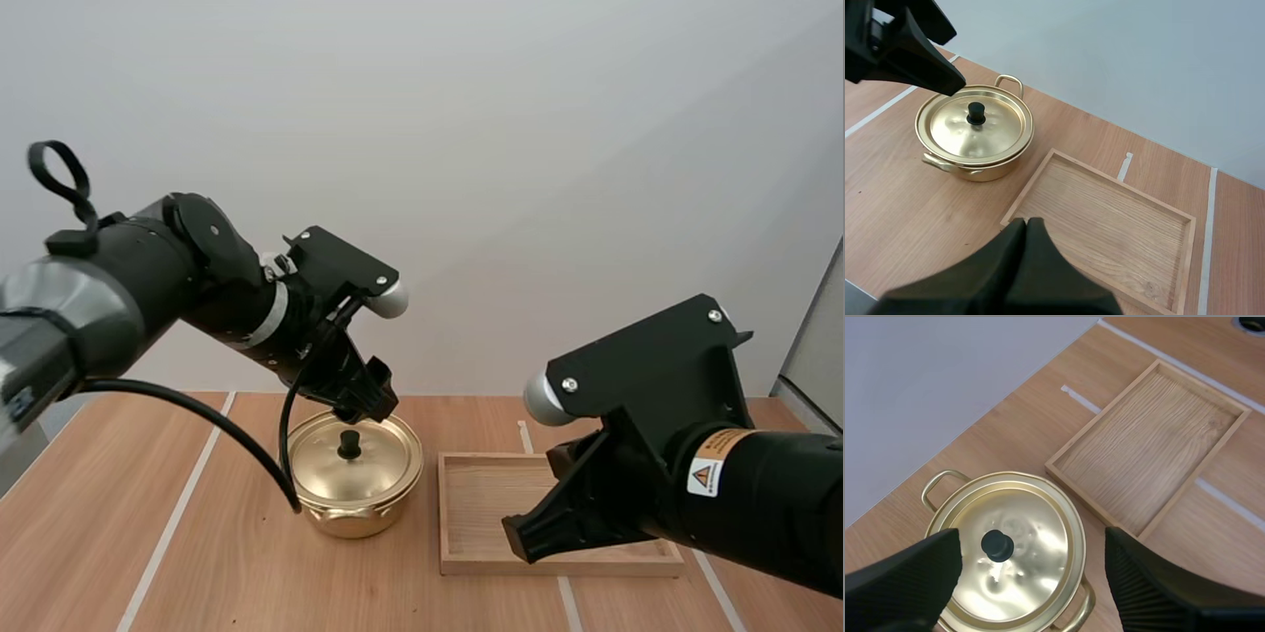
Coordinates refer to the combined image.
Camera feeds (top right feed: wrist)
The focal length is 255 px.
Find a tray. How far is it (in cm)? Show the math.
Position in the image: (1105, 223)
Endpoints: (1021, 192), (1188, 276)
Size in the image = sqrt((1188 - 1021)**2 + (276 - 192)**2) = 187 px
True size ~ 25.7 cm
Depth = focal length * true size / size in the image = 255 * 25.7 / 187 = 35.0 cm
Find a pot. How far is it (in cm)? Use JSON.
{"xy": [976, 164], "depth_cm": 33.4}
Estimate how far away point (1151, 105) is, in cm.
46.0
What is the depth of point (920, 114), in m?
0.374
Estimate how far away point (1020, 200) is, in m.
0.371
